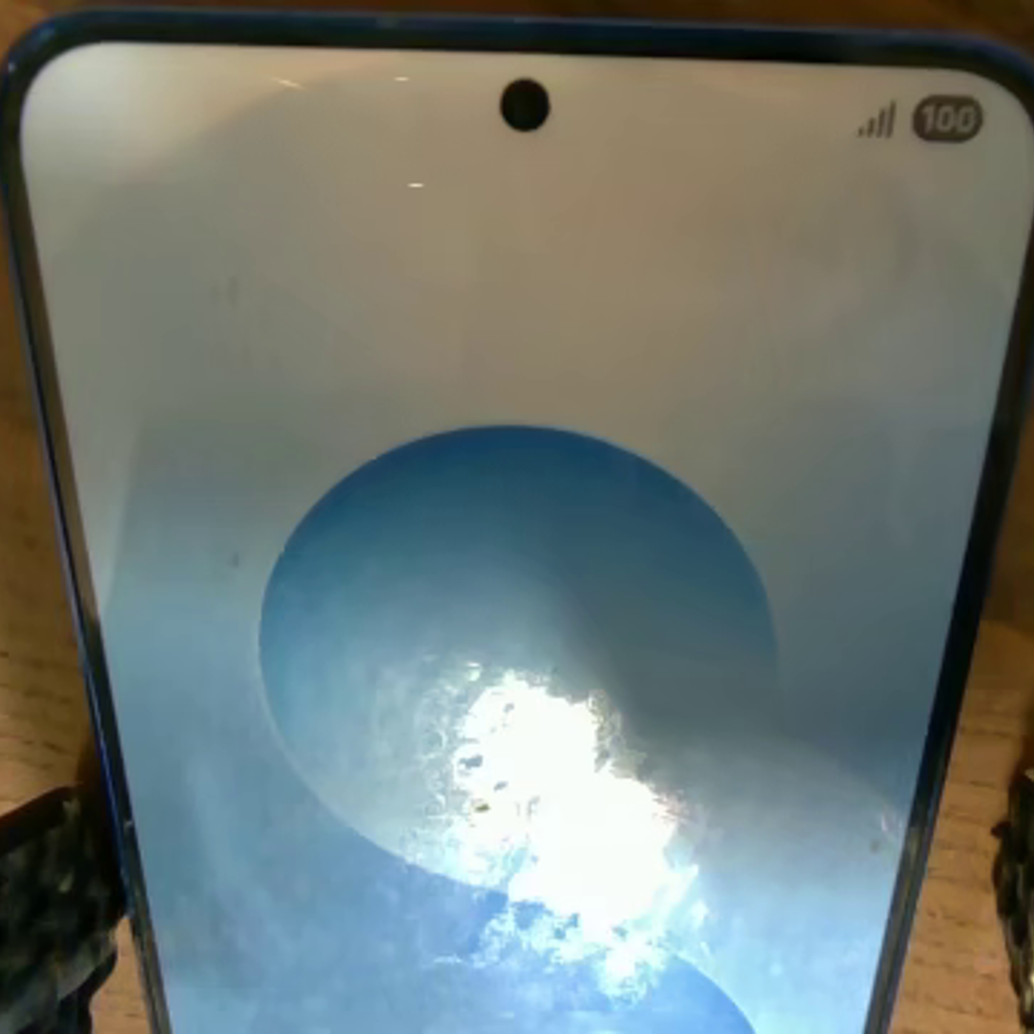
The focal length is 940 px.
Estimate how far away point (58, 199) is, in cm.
6.7
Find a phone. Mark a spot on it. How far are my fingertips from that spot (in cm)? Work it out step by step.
Where the fingertips would meet: at (558, 848), depth ≈ 9.5 cm
Phone: at (538, 305), depth ≈ 7.0 cm
Ahead = object depth − fingertip depth = 7.0 − 9.5 = -2.5 cm
Right of the fingertips ≈ -0.1 cm
Down from the fingertips ≈ -5.0 cm
Straight-line distance = √(ahead² + right² + down²) = √((-2.5)² + (-0.1)² + (-5.0)²) = 5.6 cm
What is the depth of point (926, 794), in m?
0.087
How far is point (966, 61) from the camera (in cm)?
6.6
